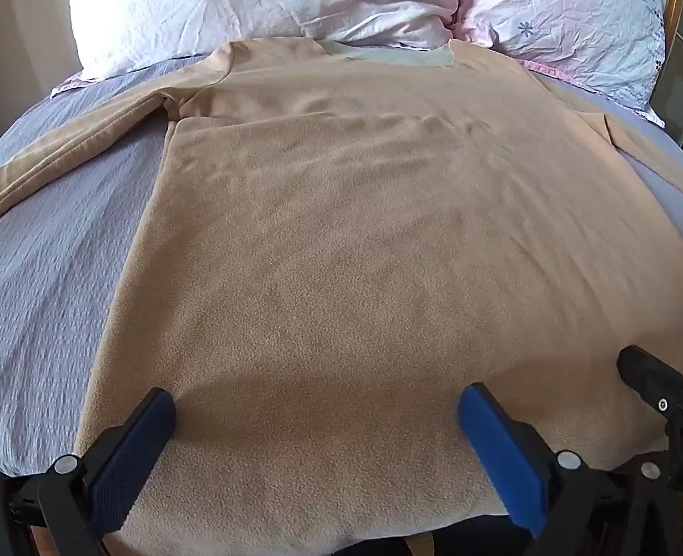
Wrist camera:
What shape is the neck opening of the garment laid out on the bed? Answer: It is a wide, shallow, rounded opening.
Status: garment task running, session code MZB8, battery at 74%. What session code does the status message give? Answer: The session code is MZB8.
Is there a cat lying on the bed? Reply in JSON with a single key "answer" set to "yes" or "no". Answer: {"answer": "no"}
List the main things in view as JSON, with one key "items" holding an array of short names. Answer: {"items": ["long-sleeved top", "bed cover", "pillows", "gripper fingers"]}
Depth of the tan long-sleeved fleece shirt seen at [347, 242] from the viewer? Answer: 0.173 m
